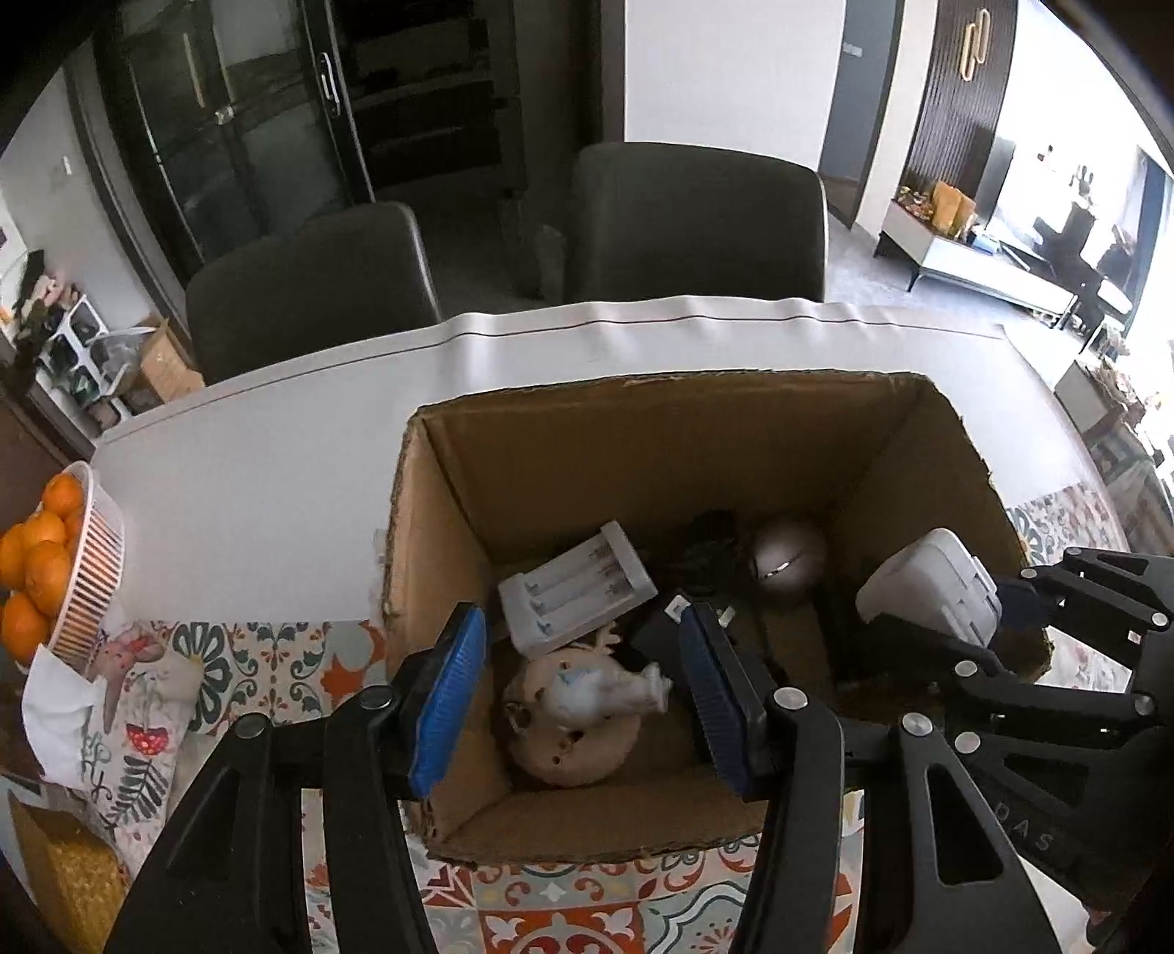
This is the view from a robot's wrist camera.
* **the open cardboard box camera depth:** 17.2 centimeters.
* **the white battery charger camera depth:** 22.9 centimeters.
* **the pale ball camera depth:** 24.2 centimeters.
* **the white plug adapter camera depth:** 10.5 centimeters.
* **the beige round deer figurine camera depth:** 18.8 centimeters.
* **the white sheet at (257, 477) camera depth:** 33.5 centimeters.
